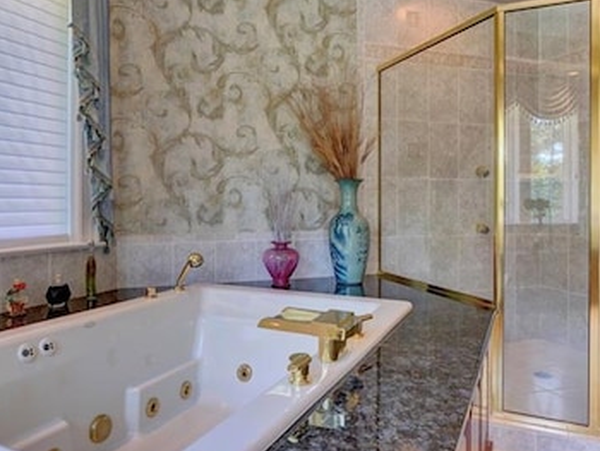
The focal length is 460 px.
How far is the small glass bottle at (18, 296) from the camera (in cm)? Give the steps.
Edge pixels: (16, 279), (16, 316)
Physical span ≈ 13.2 cm
Span in pixels = 316 − 279 = 37 px
Distance from the camera = focal length × physical span / span in pixels = 460 × 13.2 / 37 = 164.1 cm
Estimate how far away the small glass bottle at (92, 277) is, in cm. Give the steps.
Edge pixels: (91, 254), (91, 307)
Physical span ≈ 22.5 cm
Span in pixels = 307 − 254 = 53 px
Distance from the camera = focal length × physical span / span in pixels = 460 × 22.5 / 53 = 195.3 cm
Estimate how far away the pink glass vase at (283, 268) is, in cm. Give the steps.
Edge pixels: (281, 240), (281, 289)
Physical span ≈ 23.5 cm
Span in pixels = 289 − 240 = 49 px
Distance from the camera = focal length × physical span / span in pixels = 460 × 23.5 / 49 = 220.6 cm
